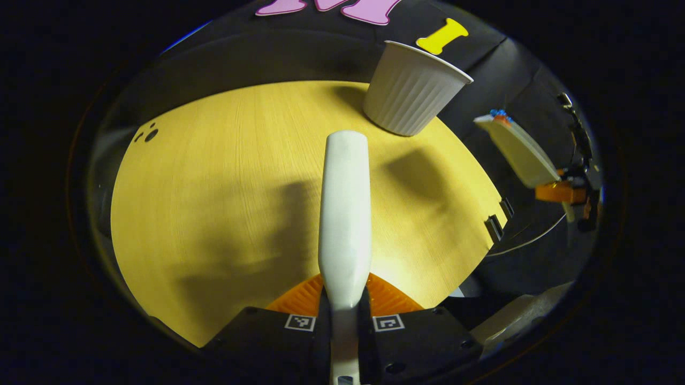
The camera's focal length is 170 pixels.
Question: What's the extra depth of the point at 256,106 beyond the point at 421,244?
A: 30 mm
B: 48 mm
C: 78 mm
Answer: B

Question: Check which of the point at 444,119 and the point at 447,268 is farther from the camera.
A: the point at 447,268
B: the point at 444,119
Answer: B

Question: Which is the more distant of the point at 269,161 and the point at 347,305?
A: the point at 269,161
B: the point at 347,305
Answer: A

